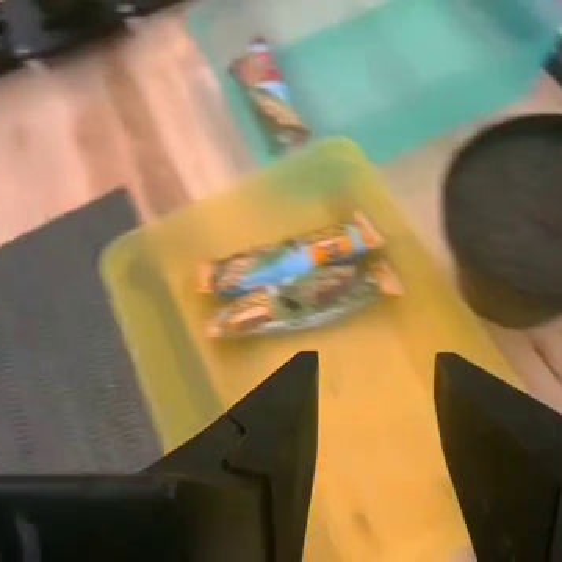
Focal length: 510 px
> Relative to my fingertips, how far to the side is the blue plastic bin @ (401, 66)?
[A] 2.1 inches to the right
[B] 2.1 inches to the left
[A] 2.1 inches to the right
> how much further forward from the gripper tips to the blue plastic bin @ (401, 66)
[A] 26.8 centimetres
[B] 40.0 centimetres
[B] 40.0 centimetres
